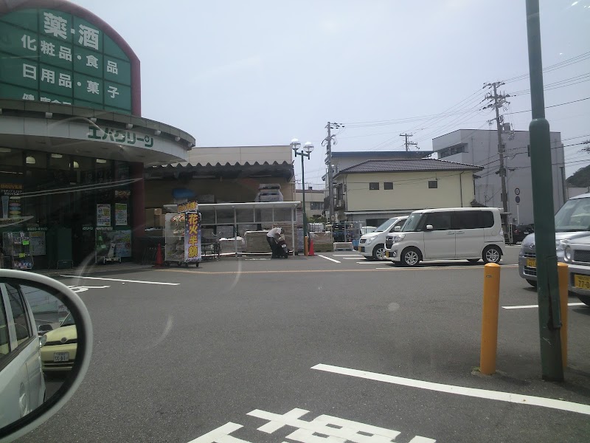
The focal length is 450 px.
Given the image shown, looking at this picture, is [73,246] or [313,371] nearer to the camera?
[313,371]

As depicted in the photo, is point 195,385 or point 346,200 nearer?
point 195,385

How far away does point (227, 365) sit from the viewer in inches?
194

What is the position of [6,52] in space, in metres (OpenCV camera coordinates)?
(-9.12, -5.34, 14.08)

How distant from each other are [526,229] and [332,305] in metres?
32.5

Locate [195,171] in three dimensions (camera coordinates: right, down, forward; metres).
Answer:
(-5.83, -2.90, 26.02)

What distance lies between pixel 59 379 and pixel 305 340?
3.75m

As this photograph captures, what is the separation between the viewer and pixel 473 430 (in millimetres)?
3365

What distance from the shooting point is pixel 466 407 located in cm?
378

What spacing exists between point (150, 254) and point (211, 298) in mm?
9501

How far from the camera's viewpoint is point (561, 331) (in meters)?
4.50

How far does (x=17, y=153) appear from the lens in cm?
1491

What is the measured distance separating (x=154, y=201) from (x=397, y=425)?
2750 centimetres

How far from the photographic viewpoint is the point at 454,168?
40094 mm

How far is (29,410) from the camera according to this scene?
226cm

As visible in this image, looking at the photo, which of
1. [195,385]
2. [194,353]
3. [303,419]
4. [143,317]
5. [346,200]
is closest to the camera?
[303,419]

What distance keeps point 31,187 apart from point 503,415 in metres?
16.0

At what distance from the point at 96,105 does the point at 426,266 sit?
43.4 feet

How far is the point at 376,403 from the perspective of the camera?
387 centimetres

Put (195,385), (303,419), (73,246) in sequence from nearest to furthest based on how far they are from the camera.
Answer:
1. (303,419)
2. (195,385)
3. (73,246)

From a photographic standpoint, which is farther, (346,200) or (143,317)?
(346,200)

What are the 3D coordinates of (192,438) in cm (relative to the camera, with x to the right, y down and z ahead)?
(-75, 159, 327)

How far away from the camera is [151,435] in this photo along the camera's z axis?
3346mm
